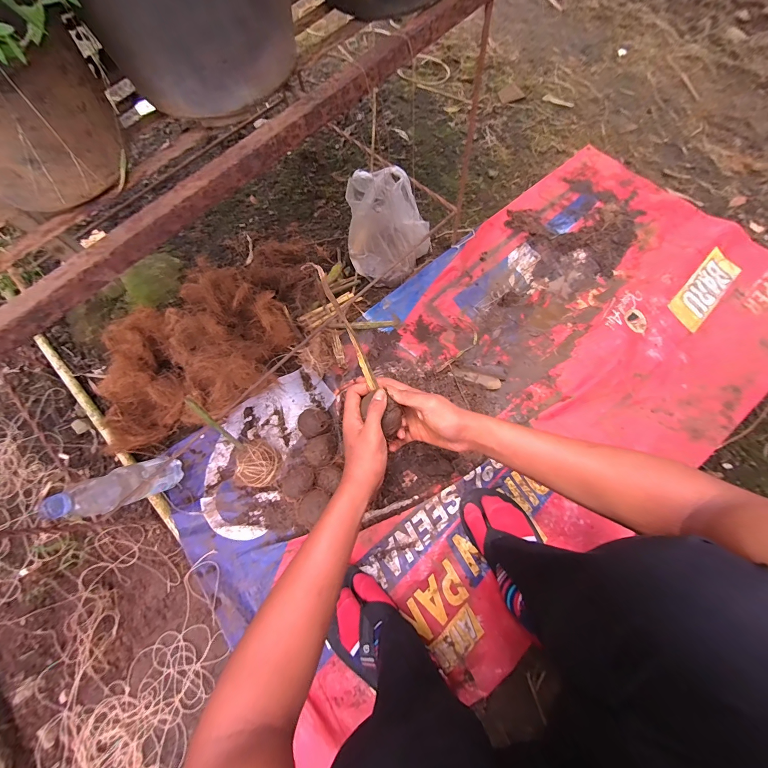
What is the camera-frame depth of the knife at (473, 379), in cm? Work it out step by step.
Edges: (453, 370), (500, 387)
Physical size across the view ≈ 11.4 cm
Apparent size = √((500 - 453)² + (387 - 370)²) = 50 px
Focal length ≈ 330 px
Depth = focal length · physical size / apparent size = 330 · 11.4 / 50 = 75.2 cm
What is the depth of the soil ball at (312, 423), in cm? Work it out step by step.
Edges: (297, 423), (332, 423)
Physical size across the view ≈ 7.4 cm
Apparent size = 332 - 297 = 35 px
Depth = focal length · physical size / apparent size = 330 · 7.4 / 35 = 69.8 cm
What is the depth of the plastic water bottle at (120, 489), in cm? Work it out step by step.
Edges: (43, 517), (182, 462)
Physical size across the view ≈ 25.8 cm
Apparent size = √((182 - 43)² + (517 - 462)²) = 149 px
Depth = focal length · physical size / apparent size = 330 · 25.8 / 149 = 57.1 cm
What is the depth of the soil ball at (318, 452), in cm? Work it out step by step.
Edges: (303, 450), (337, 450)
Physical size across the view ≈ 7.0 cm
Apparent size = 337 - 303 = 34 px
Depth = focal length · physical size / apparent size = 330 · 7.0 / 34 = 67.9 cm
